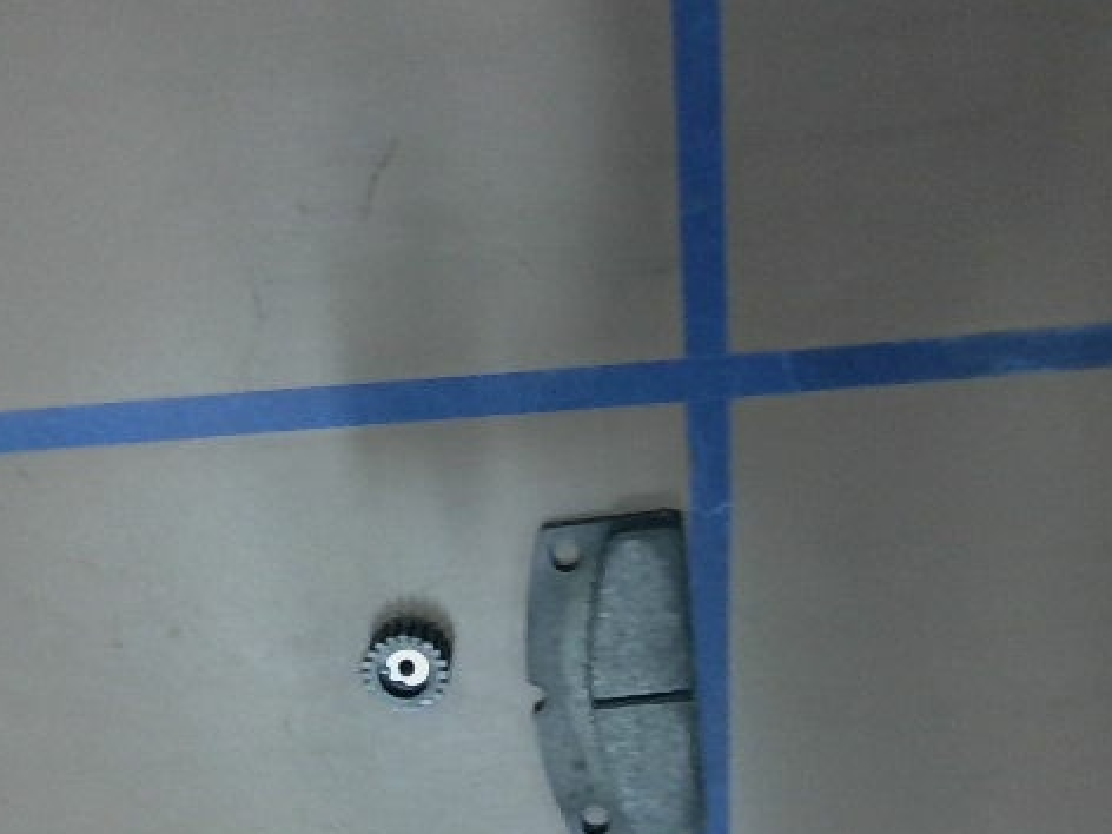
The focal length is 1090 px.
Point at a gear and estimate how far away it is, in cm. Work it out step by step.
Location: (406, 665)
Edges: (406, 616), (406, 705)
Apparent size = 705 - 616 = 89 px
Physical size ≈ 2.3 cm
Depth = focal length · physical size / apparent size = 1090 · 2.3 / 89 = 28.2 cm
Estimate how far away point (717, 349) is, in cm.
24.8
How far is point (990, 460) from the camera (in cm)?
25.6
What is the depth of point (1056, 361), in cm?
24.8
